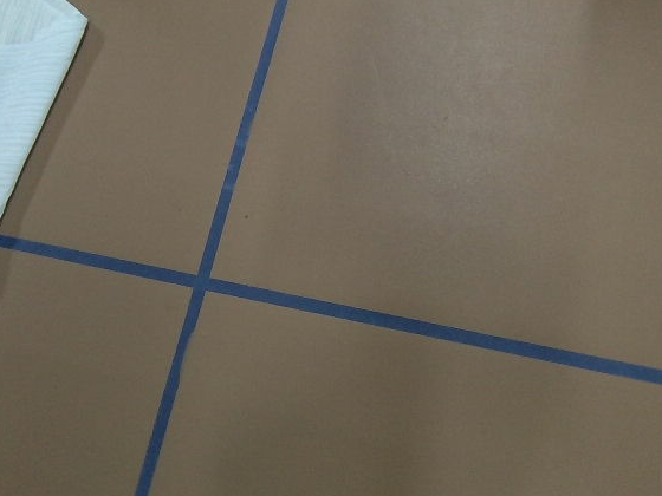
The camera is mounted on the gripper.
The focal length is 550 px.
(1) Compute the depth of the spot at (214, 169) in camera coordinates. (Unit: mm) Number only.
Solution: 436
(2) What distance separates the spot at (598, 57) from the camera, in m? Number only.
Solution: 0.427
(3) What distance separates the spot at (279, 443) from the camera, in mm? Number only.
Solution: 381
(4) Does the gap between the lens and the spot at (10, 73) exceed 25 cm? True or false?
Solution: true
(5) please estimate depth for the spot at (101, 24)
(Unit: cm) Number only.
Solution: 48.0
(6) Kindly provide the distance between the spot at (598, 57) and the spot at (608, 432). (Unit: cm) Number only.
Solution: 28.2
